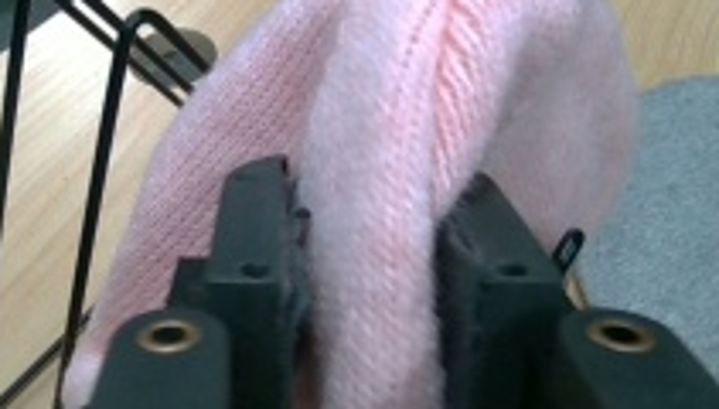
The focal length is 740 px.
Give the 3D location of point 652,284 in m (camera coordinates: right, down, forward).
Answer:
(0.121, 0.033, 0.325)

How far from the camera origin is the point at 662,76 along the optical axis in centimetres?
41.4

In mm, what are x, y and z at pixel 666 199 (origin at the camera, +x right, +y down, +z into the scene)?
(138, -3, 354)

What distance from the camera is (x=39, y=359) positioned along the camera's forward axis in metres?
0.283

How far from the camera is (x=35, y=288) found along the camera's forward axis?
0.306 m

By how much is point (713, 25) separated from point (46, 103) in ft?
1.238

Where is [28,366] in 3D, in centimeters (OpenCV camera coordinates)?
(-13.2, 6.5, 28.4)

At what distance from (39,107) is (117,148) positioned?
5.6cm

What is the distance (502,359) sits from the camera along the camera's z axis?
7.9cm

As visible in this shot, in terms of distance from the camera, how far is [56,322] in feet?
0.973

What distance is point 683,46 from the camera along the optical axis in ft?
1.412

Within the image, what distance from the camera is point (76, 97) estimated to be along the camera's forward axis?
0.378m

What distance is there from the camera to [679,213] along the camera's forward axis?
1.149 feet

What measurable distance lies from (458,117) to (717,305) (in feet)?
0.879

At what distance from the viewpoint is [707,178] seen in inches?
14.30
